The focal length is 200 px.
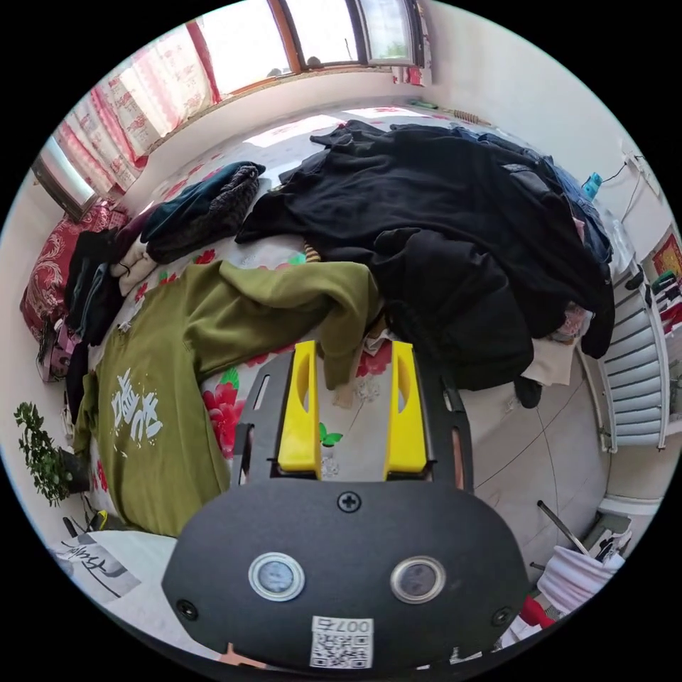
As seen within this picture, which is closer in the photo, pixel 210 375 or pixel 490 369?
pixel 490 369

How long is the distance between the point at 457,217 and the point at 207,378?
1.454 feet

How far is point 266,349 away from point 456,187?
14.81 inches

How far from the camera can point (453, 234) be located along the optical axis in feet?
0.59

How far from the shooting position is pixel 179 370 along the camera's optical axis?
263 mm

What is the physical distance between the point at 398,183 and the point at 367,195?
0.06 meters

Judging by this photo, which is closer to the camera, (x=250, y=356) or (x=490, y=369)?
(x=490, y=369)

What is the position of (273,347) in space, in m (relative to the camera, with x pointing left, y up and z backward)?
(0.100, 0.001, -0.274)

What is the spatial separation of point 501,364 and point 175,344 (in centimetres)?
48.8

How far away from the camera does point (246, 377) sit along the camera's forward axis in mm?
273

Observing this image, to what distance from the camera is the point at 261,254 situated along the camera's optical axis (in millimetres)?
347

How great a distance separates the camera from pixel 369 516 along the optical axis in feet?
0.13

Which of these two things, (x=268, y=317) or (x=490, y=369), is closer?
(x=490, y=369)

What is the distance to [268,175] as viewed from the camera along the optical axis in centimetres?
47.9

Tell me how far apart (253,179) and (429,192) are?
1.442 ft

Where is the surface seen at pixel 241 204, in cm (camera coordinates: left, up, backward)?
(24.5, 34.4, -36.9)

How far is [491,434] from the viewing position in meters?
0.21

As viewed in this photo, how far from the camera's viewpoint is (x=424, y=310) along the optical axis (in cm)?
20.2

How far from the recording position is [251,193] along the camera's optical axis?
401 millimetres

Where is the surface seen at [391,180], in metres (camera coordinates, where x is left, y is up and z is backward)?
(-0.082, 0.278, -0.256)

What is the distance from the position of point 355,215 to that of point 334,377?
24.5 centimetres
